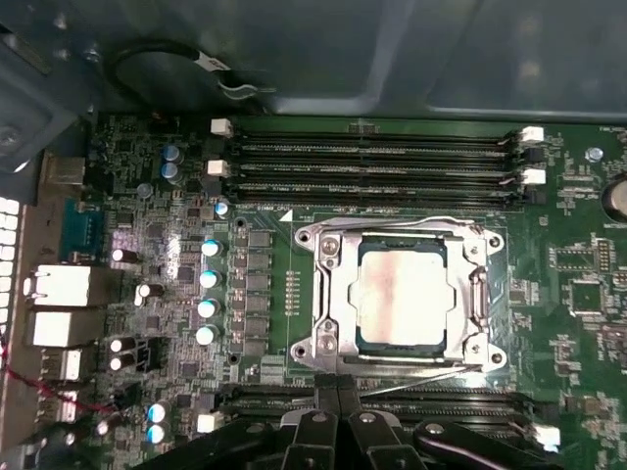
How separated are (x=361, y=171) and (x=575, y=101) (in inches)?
4.12

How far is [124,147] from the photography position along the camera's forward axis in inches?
7.85

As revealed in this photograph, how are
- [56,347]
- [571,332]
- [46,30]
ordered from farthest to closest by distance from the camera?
[571,332] > [56,347] > [46,30]

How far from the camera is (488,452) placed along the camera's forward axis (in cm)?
9.7

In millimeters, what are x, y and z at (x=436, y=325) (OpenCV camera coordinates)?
(58, 40, 180)

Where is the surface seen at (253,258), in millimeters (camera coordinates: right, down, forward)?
(-28, 9, 186)

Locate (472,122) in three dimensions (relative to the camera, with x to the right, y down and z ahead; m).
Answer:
(0.082, -0.059, 0.197)

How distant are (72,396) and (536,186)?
0.764 ft

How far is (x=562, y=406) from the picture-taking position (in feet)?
0.60

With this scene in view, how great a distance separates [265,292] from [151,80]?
108 millimetres

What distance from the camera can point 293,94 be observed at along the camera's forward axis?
187mm

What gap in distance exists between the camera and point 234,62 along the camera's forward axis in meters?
0.16

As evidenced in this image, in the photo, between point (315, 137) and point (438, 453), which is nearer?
point (438, 453)

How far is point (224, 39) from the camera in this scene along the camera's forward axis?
0.15 metres

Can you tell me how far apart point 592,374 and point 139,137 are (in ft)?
0.83

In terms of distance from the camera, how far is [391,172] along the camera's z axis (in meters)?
0.19

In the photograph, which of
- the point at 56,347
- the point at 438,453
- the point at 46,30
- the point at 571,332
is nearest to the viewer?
the point at 438,453

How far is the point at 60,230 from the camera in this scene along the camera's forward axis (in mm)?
180

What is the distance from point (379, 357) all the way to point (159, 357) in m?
0.10

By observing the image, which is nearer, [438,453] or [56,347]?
[438,453]

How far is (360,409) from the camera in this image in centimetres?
12.3

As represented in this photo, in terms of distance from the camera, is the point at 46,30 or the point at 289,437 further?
the point at 46,30

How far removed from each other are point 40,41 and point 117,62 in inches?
0.98
